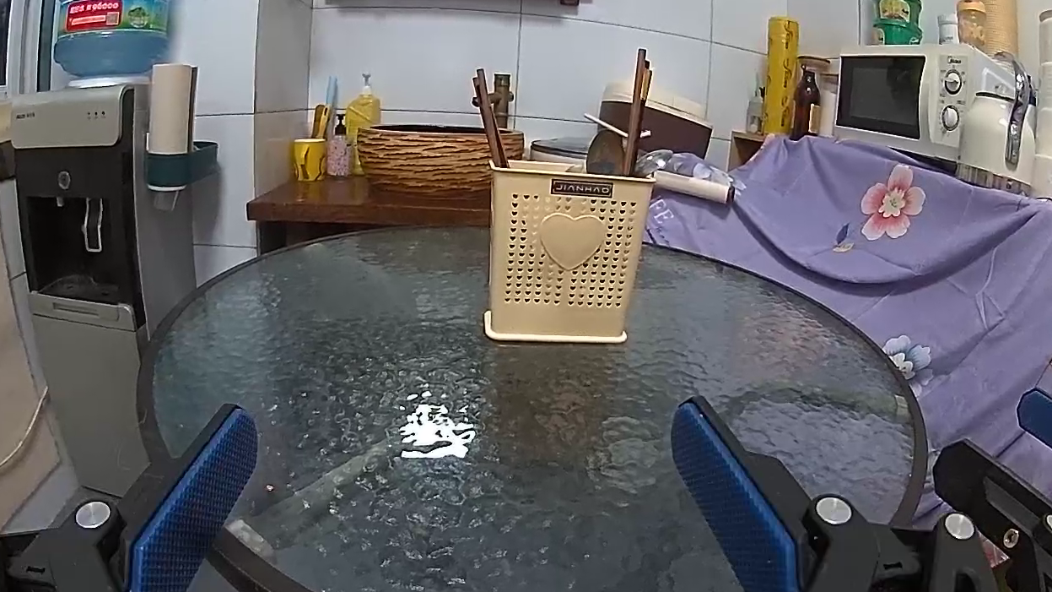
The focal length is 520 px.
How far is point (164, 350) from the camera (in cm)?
39.7
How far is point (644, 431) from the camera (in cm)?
33.7
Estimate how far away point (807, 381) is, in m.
0.394
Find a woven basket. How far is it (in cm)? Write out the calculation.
Pixel: (403, 158)
Edge pixels: (423, 125), (423, 194)
Size in the image = 194 − 125 = 69 px
Actual size ≈ 14.3 cm
Distance from the camera = focal length × actual size / size in the image = 520 × 14.3 / 69 = 107.8 cm
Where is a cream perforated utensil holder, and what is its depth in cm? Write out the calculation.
Pixel: (567, 230)
Edge pixels: (490, 249), (638, 257)
Size in the image = √((638 − 490)² + (257 − 249)²) = 148 px
Actual size ≈ 13.3 cm
Distance from the camera = focal length × actual size / size in the image = 520 × 13.3 / 148 = 46.7 cm
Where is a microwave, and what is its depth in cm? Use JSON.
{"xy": [895, 78], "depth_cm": 81.3}
